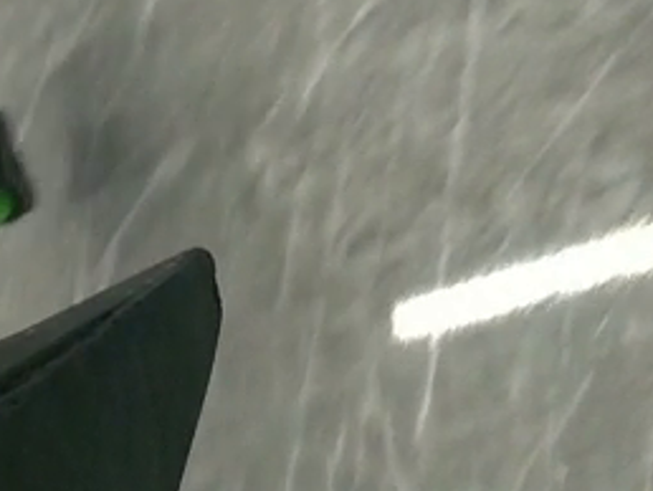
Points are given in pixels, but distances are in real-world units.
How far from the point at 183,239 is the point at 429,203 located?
0.18 meters

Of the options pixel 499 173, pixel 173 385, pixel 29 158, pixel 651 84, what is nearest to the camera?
pixel 173 385

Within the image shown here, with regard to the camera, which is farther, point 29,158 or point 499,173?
point 29,158

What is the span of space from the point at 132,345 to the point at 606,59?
0.40 m

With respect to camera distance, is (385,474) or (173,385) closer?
(173,385)

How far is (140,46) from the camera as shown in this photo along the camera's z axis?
69.1cm

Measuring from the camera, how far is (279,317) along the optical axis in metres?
0.60

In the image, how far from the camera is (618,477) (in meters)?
0.46

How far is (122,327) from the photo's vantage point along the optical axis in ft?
0.41

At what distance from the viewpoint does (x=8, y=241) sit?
29.84 inches

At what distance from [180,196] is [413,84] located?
7.19 inches

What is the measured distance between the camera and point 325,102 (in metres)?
0.59

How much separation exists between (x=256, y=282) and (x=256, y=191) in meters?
0.05

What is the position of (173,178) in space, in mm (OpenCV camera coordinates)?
(-94, -44, 662)

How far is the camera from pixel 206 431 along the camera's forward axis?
62.9cm

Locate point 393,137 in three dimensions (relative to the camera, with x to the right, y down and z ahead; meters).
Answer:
(0.038, -0.060, 0.557)

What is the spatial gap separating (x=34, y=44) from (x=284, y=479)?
14.80 inches

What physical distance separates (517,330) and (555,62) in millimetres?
139

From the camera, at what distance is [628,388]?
462mm

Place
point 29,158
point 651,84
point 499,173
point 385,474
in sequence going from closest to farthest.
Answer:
point 651,84 → point 499,173 → point 385,474 → point 29,158

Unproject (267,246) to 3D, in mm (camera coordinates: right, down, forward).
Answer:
(-33, 0, 609)

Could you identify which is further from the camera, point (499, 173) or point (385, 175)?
point (385, 175)

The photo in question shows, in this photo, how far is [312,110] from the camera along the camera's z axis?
594mm
